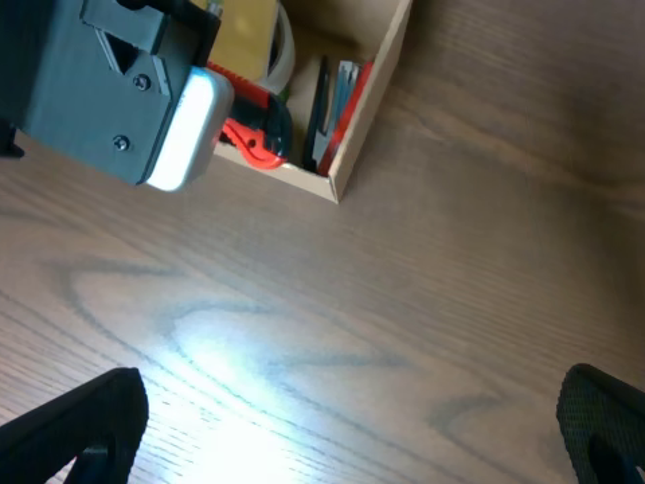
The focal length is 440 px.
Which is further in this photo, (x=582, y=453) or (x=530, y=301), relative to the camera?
(x=530, y=301)

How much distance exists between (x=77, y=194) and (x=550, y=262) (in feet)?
1.30

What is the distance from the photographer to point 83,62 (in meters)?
0.14

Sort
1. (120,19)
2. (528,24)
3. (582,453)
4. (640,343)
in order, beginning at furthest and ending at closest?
(528,24) > (640,343) > (120,19) > (582,453)

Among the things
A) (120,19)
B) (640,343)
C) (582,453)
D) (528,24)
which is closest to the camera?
(582,453)

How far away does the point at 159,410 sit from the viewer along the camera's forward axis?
35.9 centimetres

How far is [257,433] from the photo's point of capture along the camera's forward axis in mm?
353

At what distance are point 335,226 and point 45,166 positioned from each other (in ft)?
0.82

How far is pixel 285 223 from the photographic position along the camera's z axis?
14.24 inches

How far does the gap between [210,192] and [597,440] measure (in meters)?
0.33

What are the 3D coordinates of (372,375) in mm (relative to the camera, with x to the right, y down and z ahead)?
(41, 108, 349)

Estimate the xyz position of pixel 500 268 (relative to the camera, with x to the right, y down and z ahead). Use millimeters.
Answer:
(146, 22, 347)

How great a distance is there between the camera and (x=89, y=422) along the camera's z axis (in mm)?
80

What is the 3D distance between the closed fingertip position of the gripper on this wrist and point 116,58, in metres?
0.12

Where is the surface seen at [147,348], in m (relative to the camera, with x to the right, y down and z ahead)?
(-0.142, 0.087, 0.363)

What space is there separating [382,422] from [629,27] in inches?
15.41

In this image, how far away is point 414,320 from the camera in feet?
1.15

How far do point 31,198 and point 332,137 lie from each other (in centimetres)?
25.8

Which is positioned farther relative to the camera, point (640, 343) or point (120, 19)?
point (640, 343)

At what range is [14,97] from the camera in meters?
0.15

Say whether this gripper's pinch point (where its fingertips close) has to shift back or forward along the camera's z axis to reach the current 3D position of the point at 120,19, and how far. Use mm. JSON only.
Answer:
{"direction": "forward", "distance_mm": 33}

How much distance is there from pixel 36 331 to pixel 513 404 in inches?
15.46

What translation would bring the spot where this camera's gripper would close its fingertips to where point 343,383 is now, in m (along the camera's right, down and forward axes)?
(0.012, 0.080, 0.256)

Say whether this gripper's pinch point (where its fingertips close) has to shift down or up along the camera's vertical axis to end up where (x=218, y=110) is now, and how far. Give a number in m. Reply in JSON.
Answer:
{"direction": "up", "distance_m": 0.077}

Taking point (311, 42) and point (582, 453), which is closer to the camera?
point (582, 453)

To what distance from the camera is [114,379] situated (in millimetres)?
89

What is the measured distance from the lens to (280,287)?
1.177 feet
